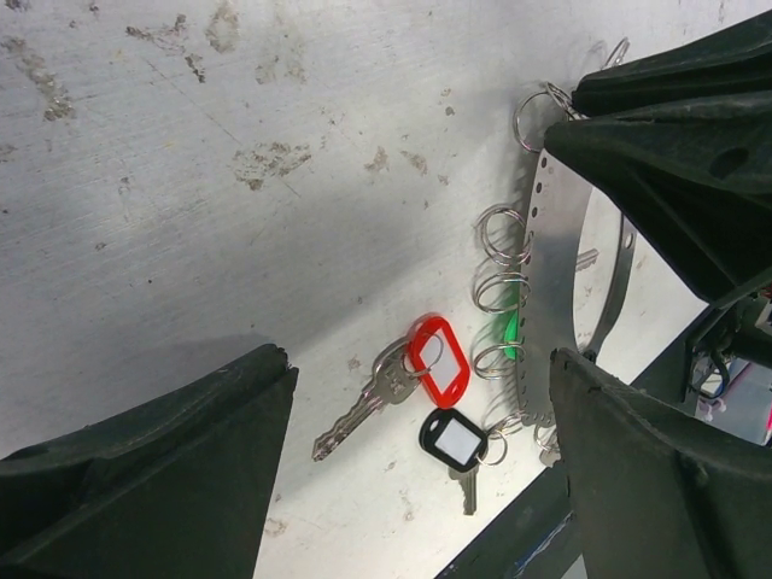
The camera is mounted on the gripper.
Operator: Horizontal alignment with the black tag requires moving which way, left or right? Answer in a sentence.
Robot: From the hand's current position, the black tag is to the right.
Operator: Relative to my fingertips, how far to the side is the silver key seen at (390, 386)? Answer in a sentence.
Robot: Laterally, the silver key seen at (390, 386) lies away from the gripper tips by 12 mm to the left.
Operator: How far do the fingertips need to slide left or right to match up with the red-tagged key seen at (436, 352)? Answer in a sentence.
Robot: Measured sideways from the fingers, the position of the red-tagged key seen at (436, 352) is 5 mm to the right.
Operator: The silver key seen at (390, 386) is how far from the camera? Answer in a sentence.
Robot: The camera sees the silver key seen at (390, 386) at a depth of 195 mm.
